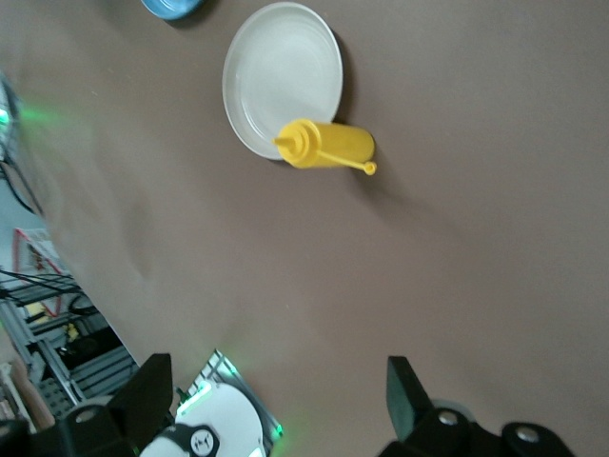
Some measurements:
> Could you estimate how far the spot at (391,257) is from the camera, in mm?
478 mm
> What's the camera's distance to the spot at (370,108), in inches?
18.1 in
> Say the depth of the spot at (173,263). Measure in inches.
28.6 in
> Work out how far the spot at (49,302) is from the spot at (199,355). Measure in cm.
121.3 cm
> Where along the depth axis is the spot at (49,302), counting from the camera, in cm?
156.2 cm
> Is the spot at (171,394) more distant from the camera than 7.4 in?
No
